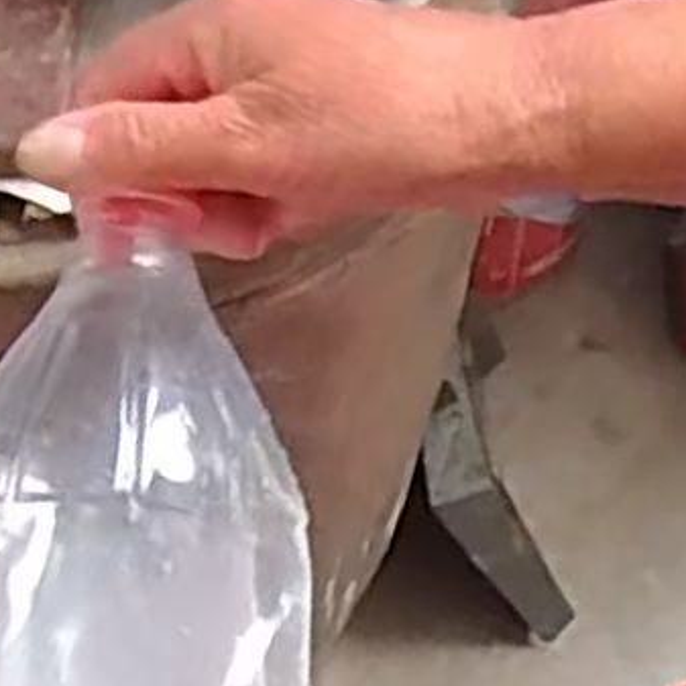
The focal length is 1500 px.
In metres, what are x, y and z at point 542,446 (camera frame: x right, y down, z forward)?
(0.186, 0.096, 1.413)

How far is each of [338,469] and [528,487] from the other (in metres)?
0.616

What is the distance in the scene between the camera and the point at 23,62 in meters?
0.559

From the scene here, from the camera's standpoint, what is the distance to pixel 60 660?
32.1 centimetres

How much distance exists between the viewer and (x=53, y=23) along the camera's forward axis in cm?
57.1

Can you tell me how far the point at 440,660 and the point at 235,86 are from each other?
3.294 ft

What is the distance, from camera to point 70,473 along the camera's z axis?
33.5cm

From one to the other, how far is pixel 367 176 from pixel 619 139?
0.199ft

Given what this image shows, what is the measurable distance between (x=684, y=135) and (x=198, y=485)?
140 millimetres

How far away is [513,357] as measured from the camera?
1423mm

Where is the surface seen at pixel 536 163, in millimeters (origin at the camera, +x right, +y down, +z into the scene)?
(46, -43, 358)

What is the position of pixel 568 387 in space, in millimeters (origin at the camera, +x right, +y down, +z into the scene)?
(214, 42, 1433)

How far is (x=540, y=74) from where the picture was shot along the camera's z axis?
13.93 inches

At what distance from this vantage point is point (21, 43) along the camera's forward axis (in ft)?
1.851

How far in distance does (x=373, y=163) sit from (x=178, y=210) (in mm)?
56

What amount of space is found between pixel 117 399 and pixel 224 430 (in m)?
0.029

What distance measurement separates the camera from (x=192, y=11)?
14.58 inches

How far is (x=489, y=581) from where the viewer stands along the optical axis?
1.230 metres
